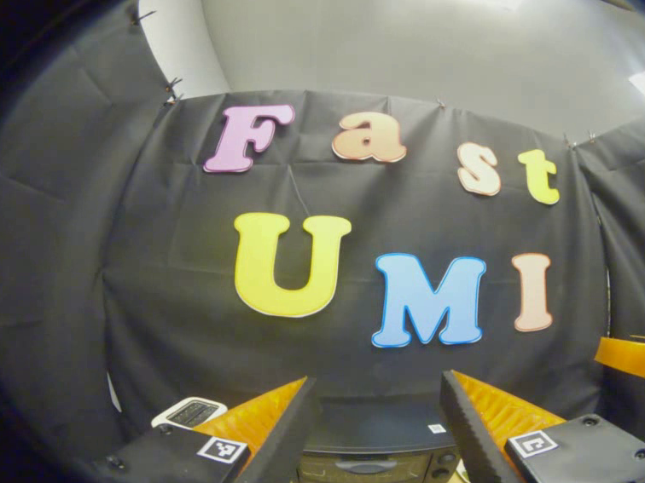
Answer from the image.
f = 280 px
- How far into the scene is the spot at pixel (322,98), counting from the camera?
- The spot at pixel (322,98) lies at roughly 0.693 metres from the camera.
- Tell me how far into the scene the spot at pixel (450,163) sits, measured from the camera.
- From where the picture was taken, the spot at pixel (450,163) is about 0.626 metres away.
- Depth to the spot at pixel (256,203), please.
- Measured from the camera, the spot at pixel (256,203) is 0.641 metres away.
